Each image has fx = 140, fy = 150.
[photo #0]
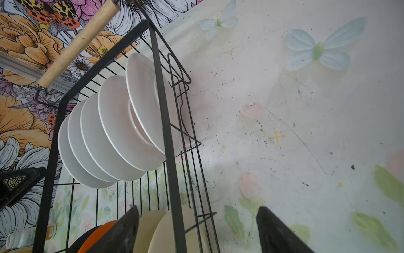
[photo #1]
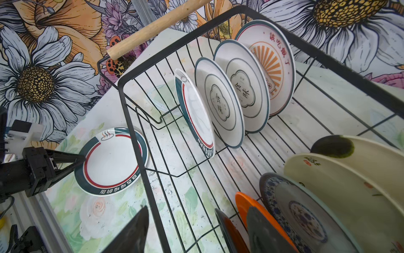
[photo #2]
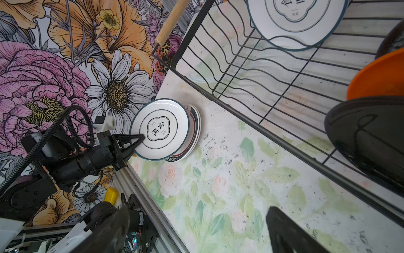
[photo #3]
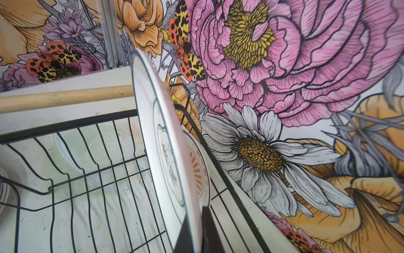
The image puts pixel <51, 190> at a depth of 12 inches.
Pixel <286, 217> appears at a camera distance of 14 inches.
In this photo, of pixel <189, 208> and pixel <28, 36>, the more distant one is pixel <28, 36>.
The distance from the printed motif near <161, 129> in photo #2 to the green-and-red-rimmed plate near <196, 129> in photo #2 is 4 inches.
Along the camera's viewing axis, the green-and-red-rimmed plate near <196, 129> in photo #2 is 16 inches out.
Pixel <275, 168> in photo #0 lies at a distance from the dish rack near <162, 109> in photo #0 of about 8 inches.
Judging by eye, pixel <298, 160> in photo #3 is 11 inches from the camera.
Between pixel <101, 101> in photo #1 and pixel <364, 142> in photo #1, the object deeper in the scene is pixel <101, 101> in photo #1.
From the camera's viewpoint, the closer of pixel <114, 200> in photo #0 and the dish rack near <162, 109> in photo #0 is the dish rack near <162, 109> in photo #0.
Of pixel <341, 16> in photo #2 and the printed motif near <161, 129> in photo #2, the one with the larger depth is the printed motif near <161, 129> in photo #2.
